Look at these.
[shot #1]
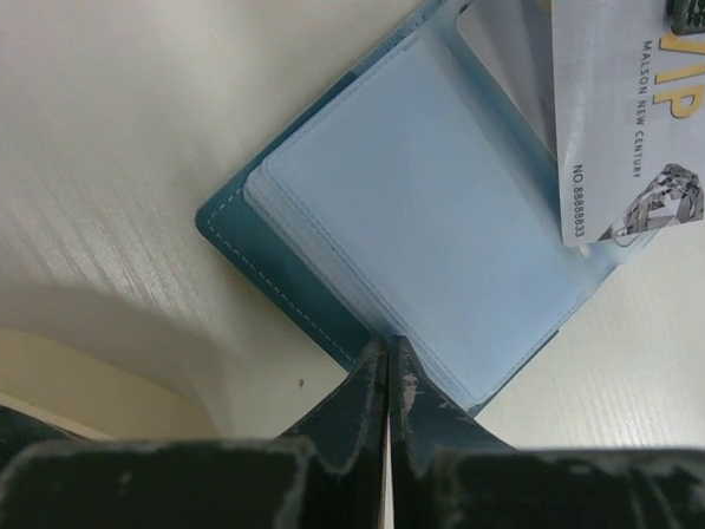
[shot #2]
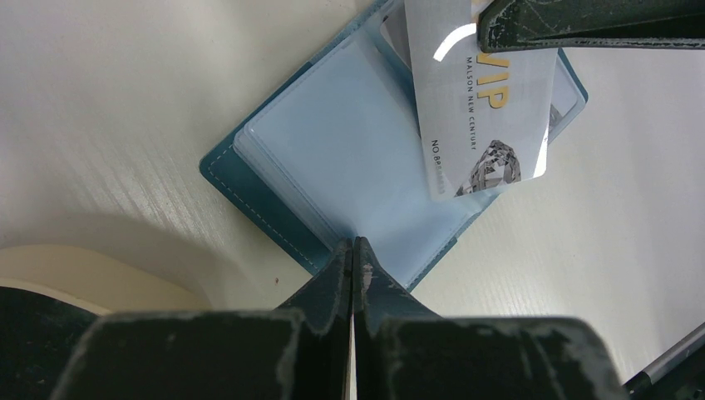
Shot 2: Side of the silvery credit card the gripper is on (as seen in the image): left
